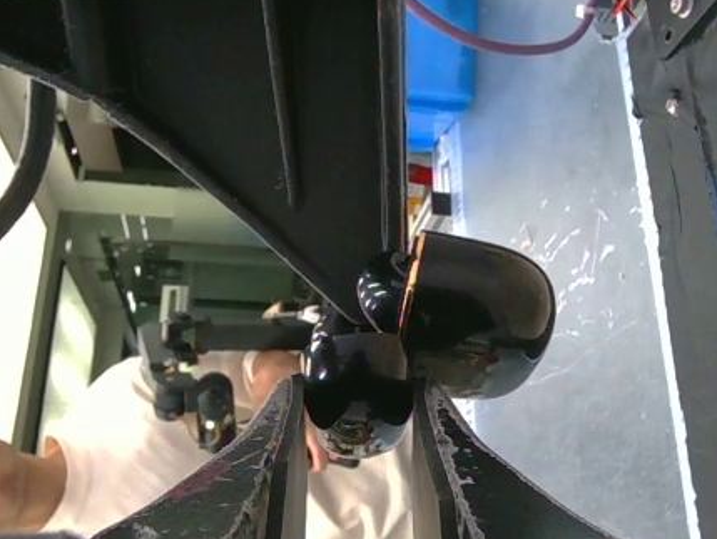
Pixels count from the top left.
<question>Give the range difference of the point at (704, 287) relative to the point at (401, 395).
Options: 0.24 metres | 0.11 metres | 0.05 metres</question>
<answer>0.24 metres</answer>
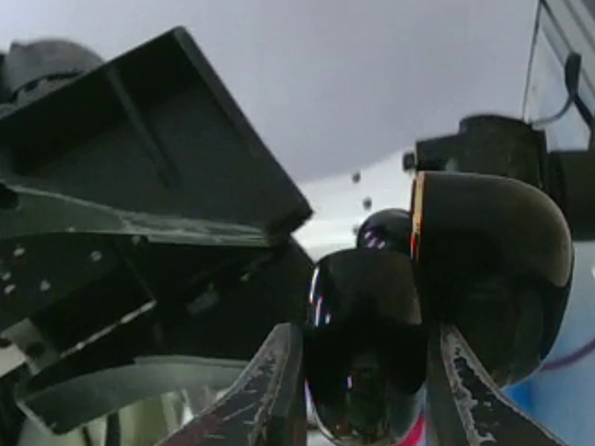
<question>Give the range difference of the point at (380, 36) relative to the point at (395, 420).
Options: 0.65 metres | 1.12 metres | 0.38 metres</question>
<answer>0.65 metres</answer>
